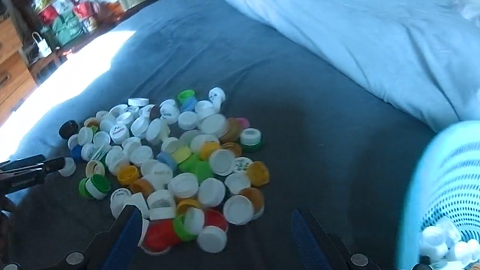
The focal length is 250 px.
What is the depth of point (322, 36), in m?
0.488
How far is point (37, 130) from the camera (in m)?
0.455
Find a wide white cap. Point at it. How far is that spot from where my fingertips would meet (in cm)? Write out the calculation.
Where the fingertips would meet: at (216, 211), depth ≈ 12.9 cm
Wide white cap: at (211, 240), depth ≈ 23.7 cm
Forward = object depth - fingertip depth = 23.7 - 12.9 = 10.8 cm
Right of the fingertips ≈ -0.4 cm
Down from the fingertips ≈ 6.2 cm
Total distance = sqrt(forward^2 + right^2 + down^2) = sqrt(10.8^2 + (-0.4)^2 + 6.2^2) = 12.5 cm
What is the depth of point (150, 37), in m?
0.705
